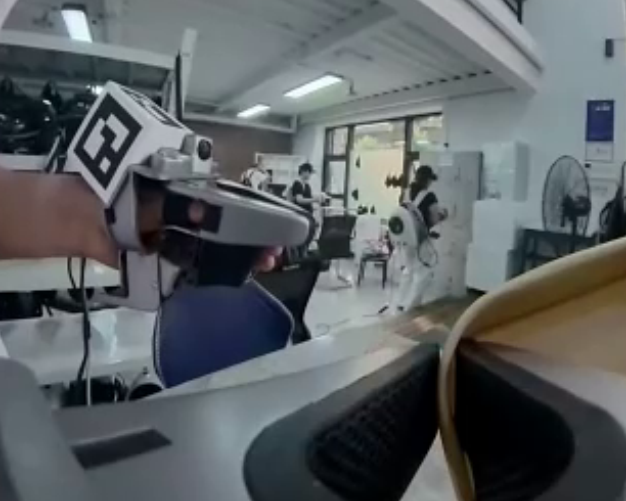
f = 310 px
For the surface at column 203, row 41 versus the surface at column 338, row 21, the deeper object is the surface at column 203, row 41.
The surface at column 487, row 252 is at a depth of 282 cm.
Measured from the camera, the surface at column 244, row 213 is 23 cm away.
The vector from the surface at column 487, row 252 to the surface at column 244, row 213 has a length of 315 cm.
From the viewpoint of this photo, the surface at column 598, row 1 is 160 cm away.
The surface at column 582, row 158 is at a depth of 216 cm.
